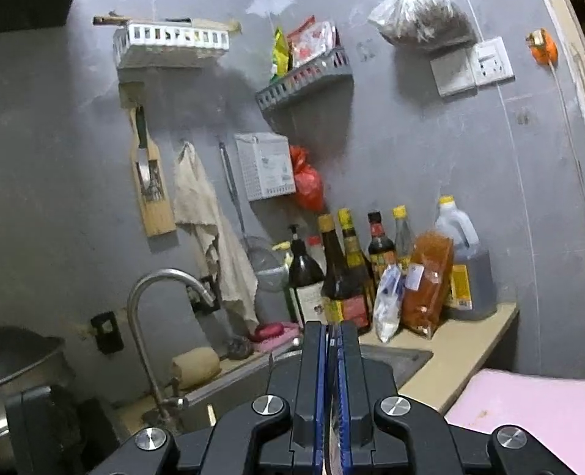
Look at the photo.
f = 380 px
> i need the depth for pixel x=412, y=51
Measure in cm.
About 72.5 centimeters
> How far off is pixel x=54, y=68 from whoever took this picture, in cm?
About 62.2 centimeters
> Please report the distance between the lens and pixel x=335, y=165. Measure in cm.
About 96.2 centimeters
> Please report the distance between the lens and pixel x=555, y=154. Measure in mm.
About 564 millimeters
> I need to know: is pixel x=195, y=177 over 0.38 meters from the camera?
Yes
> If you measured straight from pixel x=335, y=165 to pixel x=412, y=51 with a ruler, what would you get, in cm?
About 35.6 centimeters
